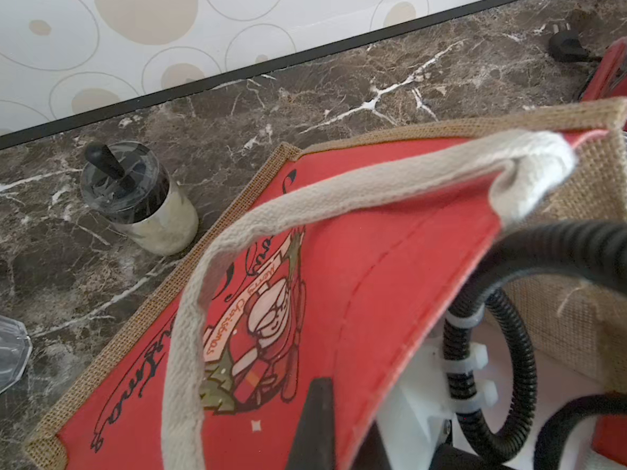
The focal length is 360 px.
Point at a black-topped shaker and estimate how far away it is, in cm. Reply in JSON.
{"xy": [138, 200], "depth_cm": 28.6}
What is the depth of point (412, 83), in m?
0.49
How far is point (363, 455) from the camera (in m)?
0.07
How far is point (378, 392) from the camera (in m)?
0.07
